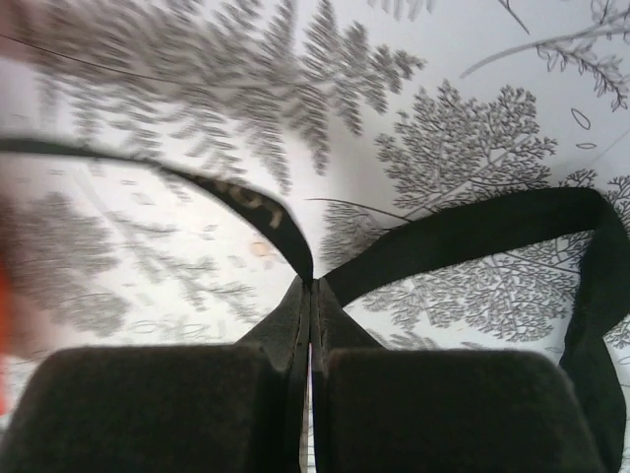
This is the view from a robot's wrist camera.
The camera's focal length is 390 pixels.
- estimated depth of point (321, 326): 93 millimeters.
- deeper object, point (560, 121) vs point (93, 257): Point (93, 257).
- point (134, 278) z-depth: 200 millimeters.
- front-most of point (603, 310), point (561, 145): Point (561, 145).
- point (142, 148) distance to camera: 165 millimeters.
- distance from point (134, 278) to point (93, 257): 24 millimeters.
